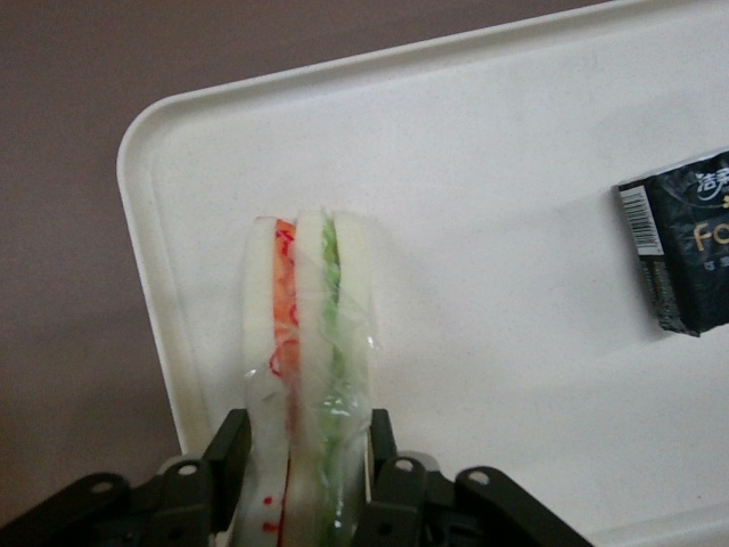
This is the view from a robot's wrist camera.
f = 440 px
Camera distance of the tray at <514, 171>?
0.211 meters
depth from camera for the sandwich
0.143 meters
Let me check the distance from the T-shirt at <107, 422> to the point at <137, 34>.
not in this picture
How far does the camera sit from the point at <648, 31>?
0.212 meters
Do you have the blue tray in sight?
no
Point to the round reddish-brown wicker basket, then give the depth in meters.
no round reddish-brown wicker basket in this image
